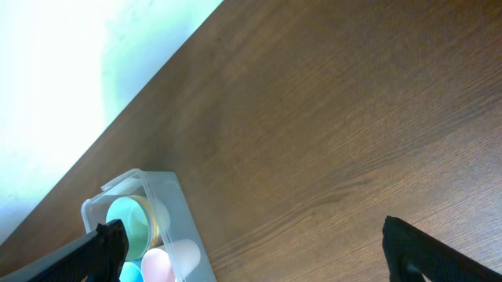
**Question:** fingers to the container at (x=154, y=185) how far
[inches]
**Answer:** Estimated at 15.6 inches.

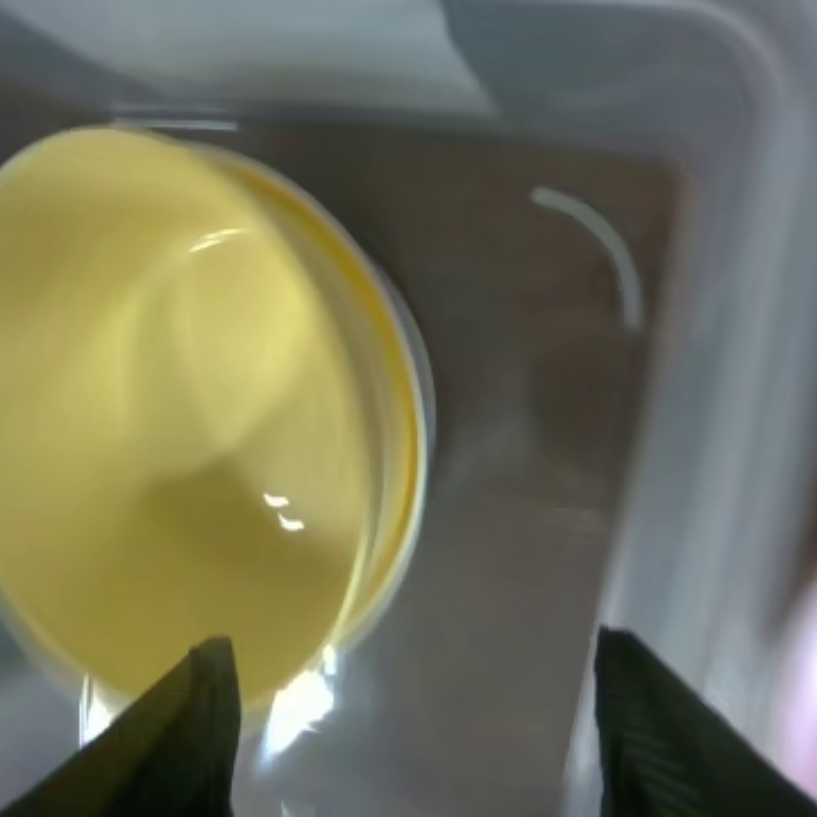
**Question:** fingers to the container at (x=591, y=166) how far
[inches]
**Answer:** Estimated at 5.0 inches.

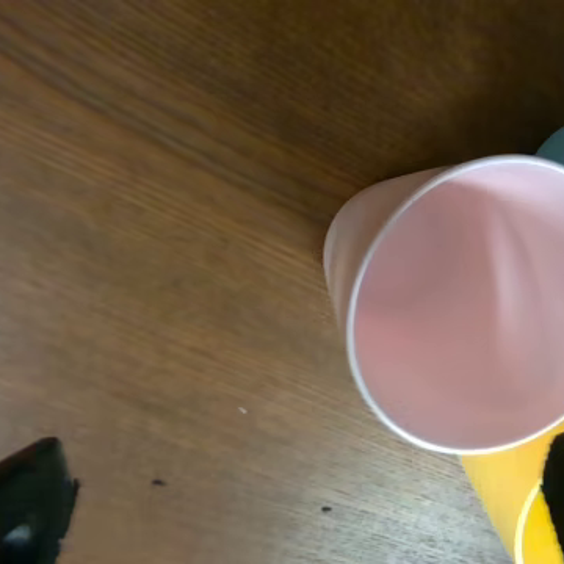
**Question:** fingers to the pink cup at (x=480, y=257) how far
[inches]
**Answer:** Estimated at 4.7 inches.

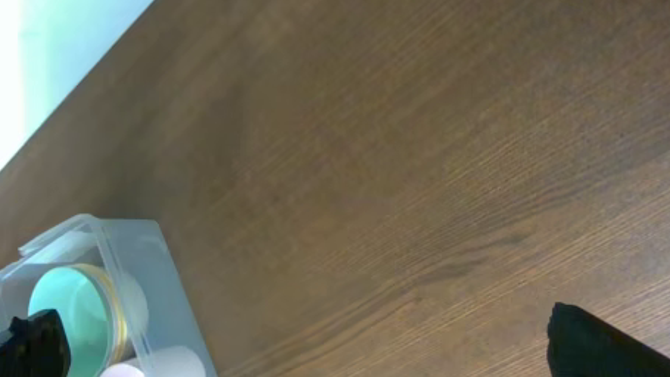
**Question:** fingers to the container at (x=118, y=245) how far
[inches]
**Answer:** Estimated at 15.6 inches.

